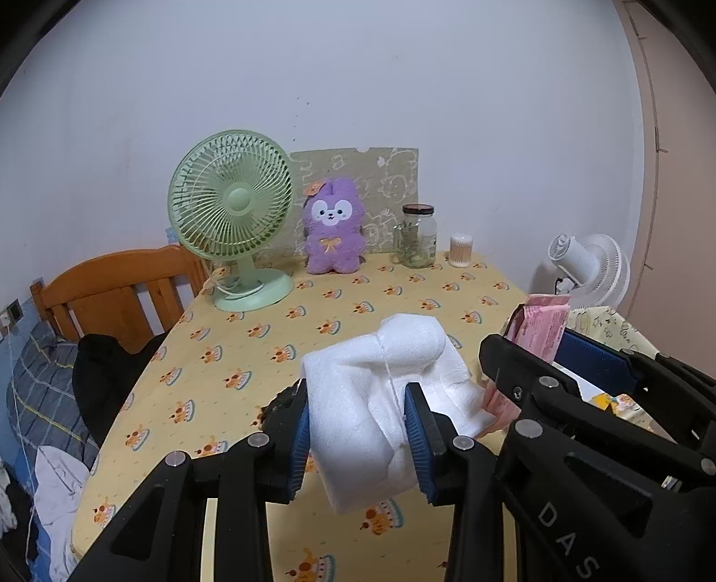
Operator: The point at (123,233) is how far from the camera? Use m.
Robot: Around 0.608 m.
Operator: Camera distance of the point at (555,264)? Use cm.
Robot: It's about 66.5 cm away.
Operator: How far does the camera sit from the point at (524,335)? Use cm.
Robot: That's 10.4 cm.
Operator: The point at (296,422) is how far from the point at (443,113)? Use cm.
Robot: They're about 76.0 cm apart.
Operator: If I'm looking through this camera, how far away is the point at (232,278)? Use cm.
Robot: Estimated at 56.0 cm.
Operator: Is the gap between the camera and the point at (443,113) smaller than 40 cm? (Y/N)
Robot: N
